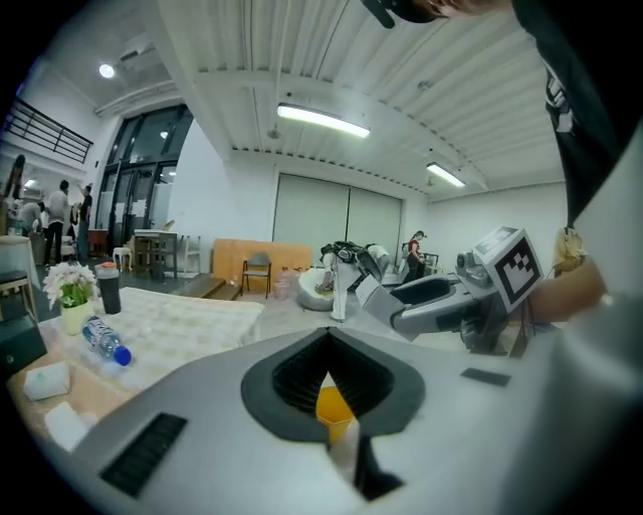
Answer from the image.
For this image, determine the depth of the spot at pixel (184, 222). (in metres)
2.4
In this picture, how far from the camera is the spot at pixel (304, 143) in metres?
2.4
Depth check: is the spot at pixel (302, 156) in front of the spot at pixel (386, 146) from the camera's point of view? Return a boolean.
False
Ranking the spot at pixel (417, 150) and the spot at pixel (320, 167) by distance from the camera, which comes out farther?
spot at pixel (320, 167)
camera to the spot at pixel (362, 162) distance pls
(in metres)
3.0
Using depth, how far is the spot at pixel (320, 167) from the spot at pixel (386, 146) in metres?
1.5
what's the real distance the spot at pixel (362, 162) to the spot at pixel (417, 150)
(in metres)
1.2
